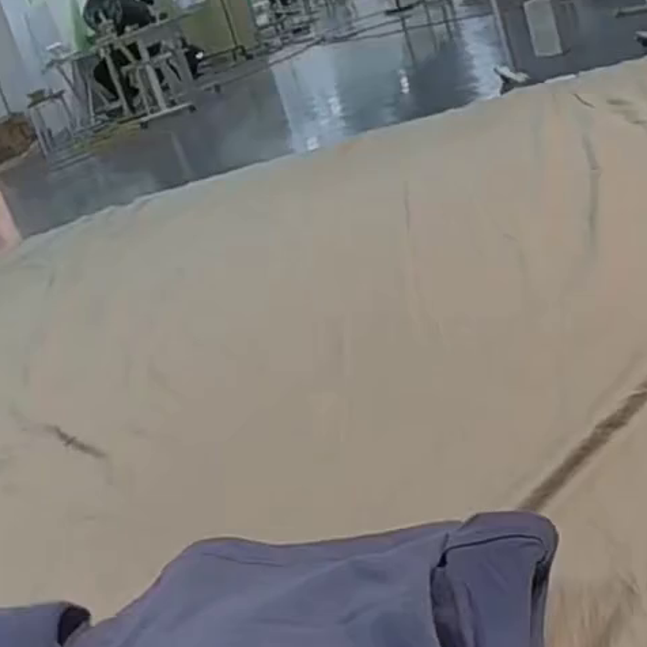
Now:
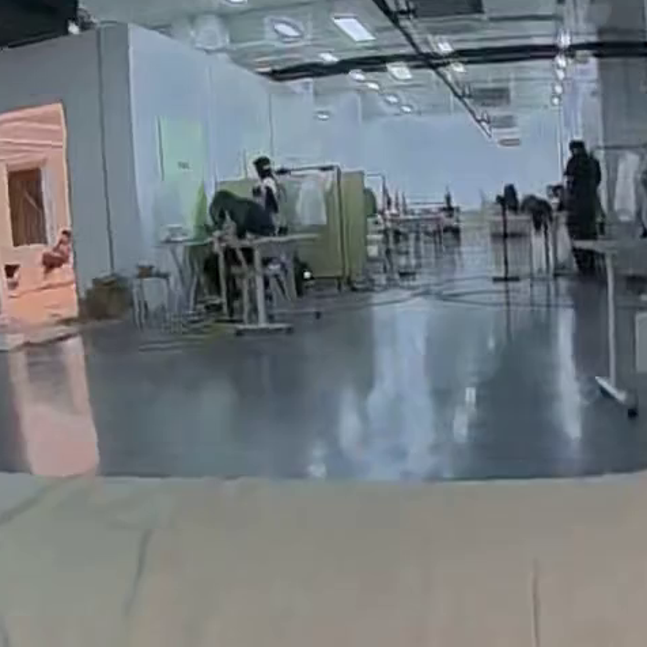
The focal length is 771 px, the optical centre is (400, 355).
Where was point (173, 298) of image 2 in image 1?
[73, 116]
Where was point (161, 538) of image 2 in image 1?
[68, 261]
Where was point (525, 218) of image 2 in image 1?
out of view
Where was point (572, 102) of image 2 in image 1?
out of view
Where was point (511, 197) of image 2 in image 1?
out of view
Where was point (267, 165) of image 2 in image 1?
out of view
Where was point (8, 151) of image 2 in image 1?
out of view
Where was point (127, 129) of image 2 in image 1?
out of view
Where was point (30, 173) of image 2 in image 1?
out of view
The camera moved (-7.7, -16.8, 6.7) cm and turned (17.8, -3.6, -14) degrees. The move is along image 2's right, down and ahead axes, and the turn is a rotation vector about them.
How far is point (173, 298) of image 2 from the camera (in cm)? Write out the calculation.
Same point in image 1: (73, 116)
Lens distortion: too large to triangulate
Estimated depth ~ 721.3 cm
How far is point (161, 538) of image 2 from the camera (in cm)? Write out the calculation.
Same point in image 1: (68, 261)
Lens distortion: too large to triangulate
Estimated depth ~ 103.7 cm
